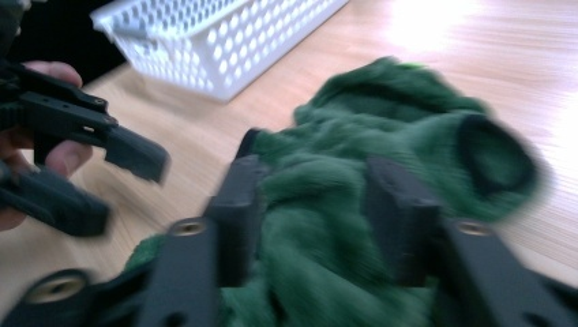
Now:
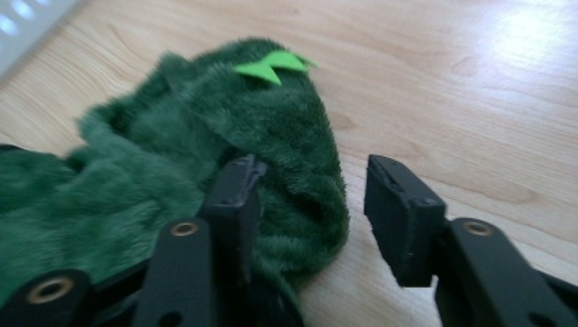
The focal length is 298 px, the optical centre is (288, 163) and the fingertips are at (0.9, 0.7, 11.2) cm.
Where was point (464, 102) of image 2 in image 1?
[574, 106]
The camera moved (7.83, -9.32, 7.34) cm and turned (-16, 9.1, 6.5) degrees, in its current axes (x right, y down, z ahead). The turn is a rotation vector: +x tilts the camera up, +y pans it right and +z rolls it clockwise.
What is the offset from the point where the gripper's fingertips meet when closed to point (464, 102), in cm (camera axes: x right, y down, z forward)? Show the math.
Same point in image 1: (574, 106)
Lens distortion: small
Corrected for the turn = (574, 106) rotated by (16, -9.1, -6.5) degrees = (506, -4)
Shift in y = -4 − 102 = -106 px
Pixels from centre = -4 − 163 = -167 px
Depth = (focal length × move down − pixels from centre × move ahead) ÷ shift = (298 × (-9.32) − (-167) × 7.34) ÷ (-106) = (-2777.36 − (-1225.78)) ÷ (-106) = -1551.58 ÷ (-106) = 14.6 cm
Right of the camera = (x − centre x) × depth ÷ focal length = (464 − 288) × 14.6 ÷ 298 = 8.6 cm
Down from the camera = (y − centre y) × depth ÷ focal length = (102 − 163) × 14.6 ÷ 298 = -3.0 cm
Offset = (right, down, depth) − fingertips = (8.6, -3.0, 14.6) − (0.9, 0.7, 11.2) = (7.7, -3.7, 3.4) cm
Between the fingers? no
